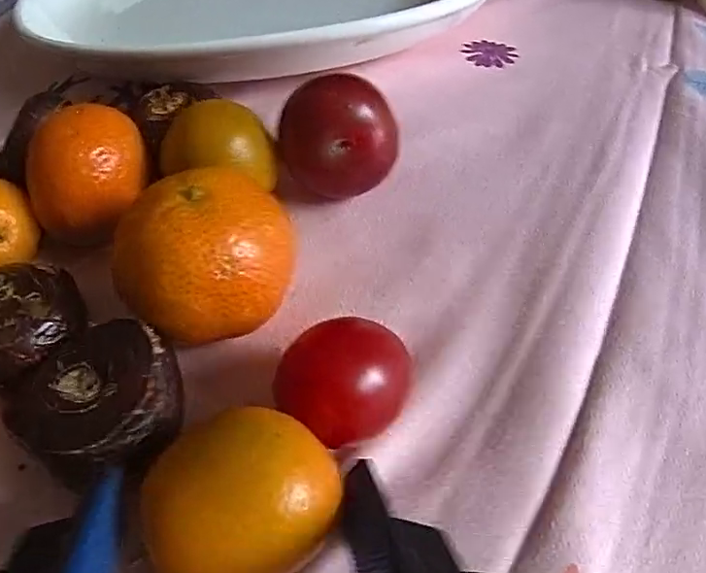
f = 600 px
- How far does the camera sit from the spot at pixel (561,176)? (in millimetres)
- 195 mm
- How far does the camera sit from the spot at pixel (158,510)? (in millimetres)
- 99 mm
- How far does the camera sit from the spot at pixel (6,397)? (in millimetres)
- 145 mm
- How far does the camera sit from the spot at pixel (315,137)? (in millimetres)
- 170 mm
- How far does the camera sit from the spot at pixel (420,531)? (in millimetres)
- 94 mm
